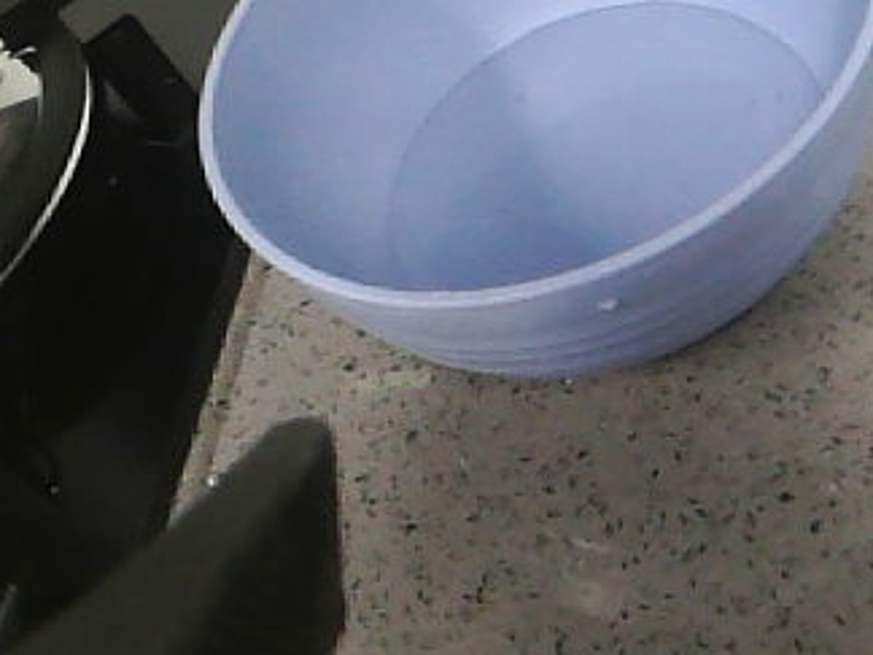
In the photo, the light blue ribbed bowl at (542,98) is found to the left of the gripper.
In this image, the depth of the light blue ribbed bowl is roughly 14 in.
